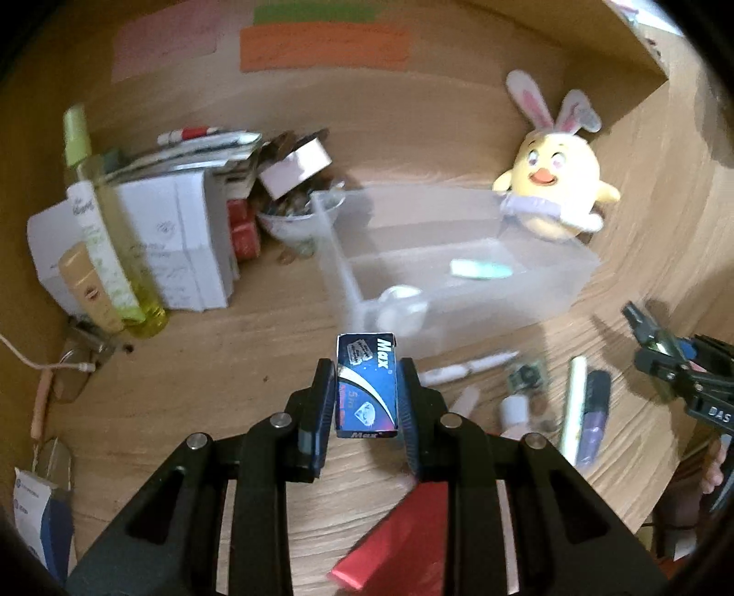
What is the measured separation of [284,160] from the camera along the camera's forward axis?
10.19 inches

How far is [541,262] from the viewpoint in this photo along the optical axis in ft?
0.963

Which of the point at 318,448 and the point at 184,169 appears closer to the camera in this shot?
the point at 318,448

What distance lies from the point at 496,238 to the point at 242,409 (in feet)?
1.206

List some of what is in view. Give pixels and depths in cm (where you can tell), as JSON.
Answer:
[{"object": "tall yellow-green bottle", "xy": [109, 239]}, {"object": "white carton", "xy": [174, 247], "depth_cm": 19.2}, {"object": "white pen", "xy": [467, 369], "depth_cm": 19.9}, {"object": "wooden desk", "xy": [192, 366], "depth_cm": 19.4}, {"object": "small blue box", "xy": [365, 388], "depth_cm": 11.6}, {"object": "mint-coloured stick", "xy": [480, 268], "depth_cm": 28.1}]

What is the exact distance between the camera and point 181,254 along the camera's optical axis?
19.7cm

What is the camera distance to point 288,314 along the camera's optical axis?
24.6 cm

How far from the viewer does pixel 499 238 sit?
359 mm

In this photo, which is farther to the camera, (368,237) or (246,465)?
(368,237)

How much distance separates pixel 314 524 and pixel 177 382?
0.492ft

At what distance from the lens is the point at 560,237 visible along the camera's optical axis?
0.258 meters

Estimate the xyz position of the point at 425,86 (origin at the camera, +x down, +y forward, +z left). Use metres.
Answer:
(-0.285, 0.300, -0.079)

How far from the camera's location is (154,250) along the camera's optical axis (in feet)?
0.621

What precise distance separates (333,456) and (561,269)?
8.76 inches

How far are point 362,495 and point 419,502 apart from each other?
37mm

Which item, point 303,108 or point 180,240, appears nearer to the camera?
point 180,240

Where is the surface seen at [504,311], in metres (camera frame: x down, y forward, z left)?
(0.012, 0.204, -0.109)

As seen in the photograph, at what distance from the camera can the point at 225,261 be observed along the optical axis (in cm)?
23.8
